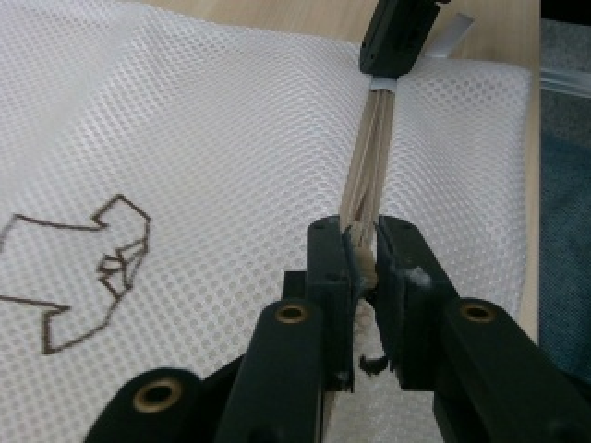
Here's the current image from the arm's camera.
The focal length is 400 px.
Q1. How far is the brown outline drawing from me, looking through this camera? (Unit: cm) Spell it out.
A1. sixteen centimetres

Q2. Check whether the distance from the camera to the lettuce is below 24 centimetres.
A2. no lettuce in this image

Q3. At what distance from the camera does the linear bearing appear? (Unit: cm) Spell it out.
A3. no linear bearing visible

